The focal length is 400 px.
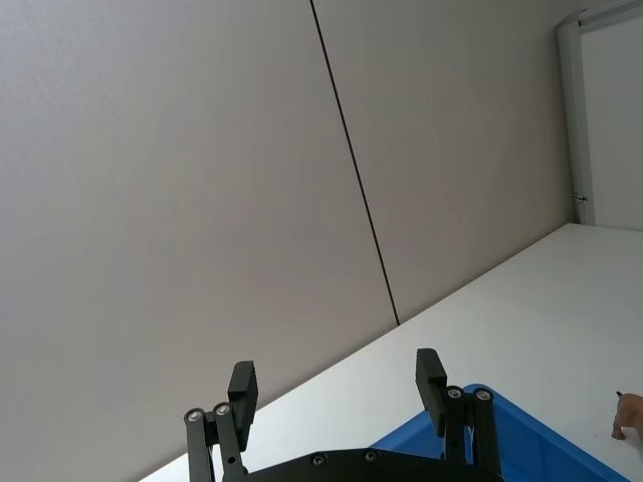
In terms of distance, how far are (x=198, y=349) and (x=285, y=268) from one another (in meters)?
0.14

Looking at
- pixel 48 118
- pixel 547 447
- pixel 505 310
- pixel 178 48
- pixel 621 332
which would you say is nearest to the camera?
pixel 547 447

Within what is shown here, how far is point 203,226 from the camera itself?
45.4cm

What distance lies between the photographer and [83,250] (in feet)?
1.32

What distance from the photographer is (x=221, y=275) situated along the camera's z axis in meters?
0.47

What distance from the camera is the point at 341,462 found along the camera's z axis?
0.412 ft

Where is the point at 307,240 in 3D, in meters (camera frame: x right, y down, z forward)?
(-0.020, 0.007, 0.517)

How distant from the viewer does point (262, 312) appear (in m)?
0.50

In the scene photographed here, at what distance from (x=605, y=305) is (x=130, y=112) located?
0.62 metres

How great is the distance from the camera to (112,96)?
0.40 metres

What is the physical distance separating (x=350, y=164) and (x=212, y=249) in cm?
21.1

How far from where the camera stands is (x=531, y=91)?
667 millimetres

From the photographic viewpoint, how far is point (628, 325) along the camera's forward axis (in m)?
0.47

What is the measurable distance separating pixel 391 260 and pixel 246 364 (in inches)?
17.06

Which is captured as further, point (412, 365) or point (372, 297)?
point (372, 297)

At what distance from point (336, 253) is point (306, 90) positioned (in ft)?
0.70

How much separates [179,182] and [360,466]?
37.9cm

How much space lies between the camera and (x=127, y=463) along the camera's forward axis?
44.8 cm

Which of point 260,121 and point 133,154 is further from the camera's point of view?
point 260,121

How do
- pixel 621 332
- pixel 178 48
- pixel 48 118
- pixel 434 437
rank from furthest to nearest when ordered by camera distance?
1. pixel 621 332
2. pixel 178 48
3. pixel 48 118
4. pixel 434 437

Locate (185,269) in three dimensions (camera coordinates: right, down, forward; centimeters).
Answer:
(-15.7, 3.9, 45.1)

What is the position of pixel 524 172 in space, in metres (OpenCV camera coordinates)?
(0.353, -0.110, 0.688)
